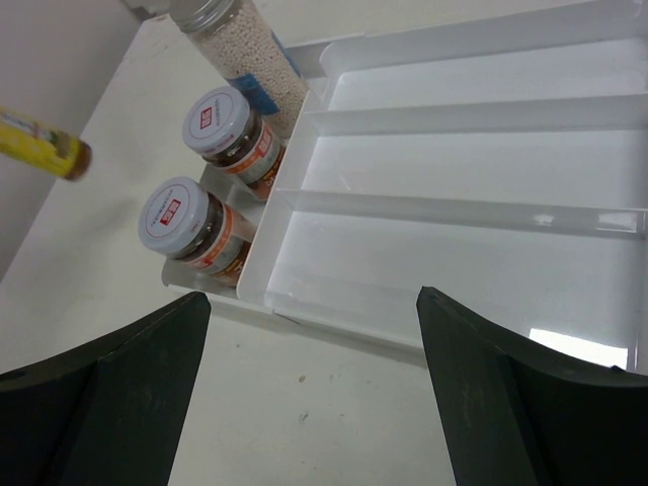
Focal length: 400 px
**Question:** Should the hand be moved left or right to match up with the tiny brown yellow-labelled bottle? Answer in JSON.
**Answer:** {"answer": "left"}

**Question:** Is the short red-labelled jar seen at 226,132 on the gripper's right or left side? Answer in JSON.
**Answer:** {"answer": "left"}

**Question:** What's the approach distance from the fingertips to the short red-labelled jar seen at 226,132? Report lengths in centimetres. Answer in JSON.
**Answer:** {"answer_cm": 18.5}

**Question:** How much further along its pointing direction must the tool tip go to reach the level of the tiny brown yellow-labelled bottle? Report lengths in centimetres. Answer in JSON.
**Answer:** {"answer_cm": 22.7}

